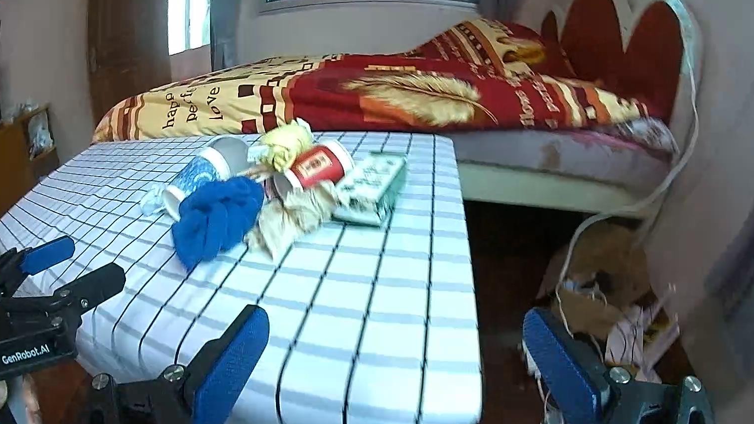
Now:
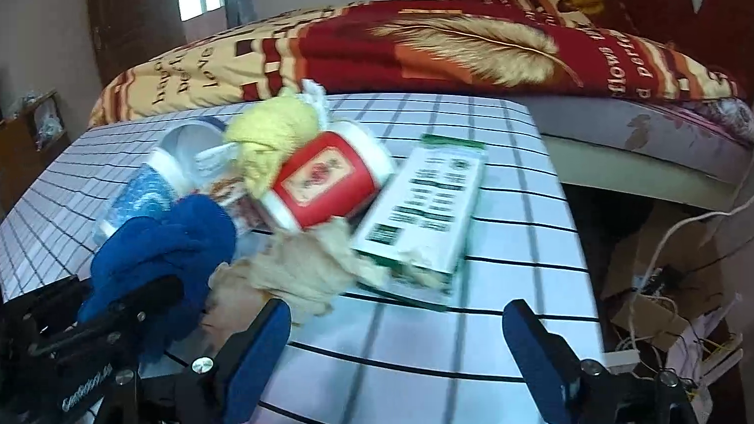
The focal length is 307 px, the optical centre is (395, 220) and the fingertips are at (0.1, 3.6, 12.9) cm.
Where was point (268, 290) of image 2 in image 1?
[291, 208]
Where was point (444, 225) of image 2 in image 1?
[378, 187]
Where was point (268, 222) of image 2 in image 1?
[281, 193]
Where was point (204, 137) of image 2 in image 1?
[237, 145]
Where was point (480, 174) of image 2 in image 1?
[403, 170]
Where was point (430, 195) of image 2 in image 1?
[372, 175]
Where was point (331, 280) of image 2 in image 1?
[325, 205]
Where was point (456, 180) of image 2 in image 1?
[386, 170]
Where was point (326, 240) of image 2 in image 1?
[324, 185]
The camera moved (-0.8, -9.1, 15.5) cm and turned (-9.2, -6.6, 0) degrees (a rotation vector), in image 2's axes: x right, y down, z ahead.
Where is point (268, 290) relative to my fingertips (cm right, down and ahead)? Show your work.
Same point in image 1: (291, 208)
Lens distortion: small
Corrected for the turn = (291, 208) rotated by (9.2, 6.6, 0) degrees = (328, 159)
Disparity in y = 159 - 290 = -131 px
Pixels from centre = 159 - 220 = -61 px
Depth = (focal length * move down - pixels from centre * move ahead) / disparity = (307 * (-9.1) - (-61) * 15.5) / (-131) = (-2793.7 - (-945.5)) / (-131) = -1848.2 / (-131) = 14.1 cm
Right of the camera: about -6.3 cm
Down from the camera: about 3.5 cm
Offset = (right, down, depth) - fingertips = (-6.3, 3.5, 14.1) - (0.1, 3.6, 12.9) = (-6.4, -0.1, 1.2) cm
If I closed now, would that point be between the fingertips? no
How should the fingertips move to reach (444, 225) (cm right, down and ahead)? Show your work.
Same point in image 1: (378, 187)
Lens distortion: small
Corrected for the turn = (378, 187) rotated by (9.2, 6.6, 0) degrees = (414, 136)
Disparity in y = 136 - 225 = -89 px
Pixels from centre = 136 - 220 = -84 px
Depth = (focal length * move down - pixels from centre * move ahead) / disparity = (307 * (-9.1) - (-84) * 15.5) / (-89) = (-2793.7 - (-1302)) / (-89) = -1491.7 / (-89) = 16.8 cm
Right of the camera = (x - centre x) * depth / focal length = (444 - 395) * 16.8 / 307 = 2.7 cm
Down from the camera = (y - centre y) * depth / focal length = (225 - 220) * 16.8 / 307 = 0.3 cm
Offset = (right, down, depth) - fingertips = (2.7, 0.3, 16.8) - (0.1, 3.6, 12.9) = (2.6, -3.3, 3.9) cm
If I closed now, would that point be between the fingertips? no
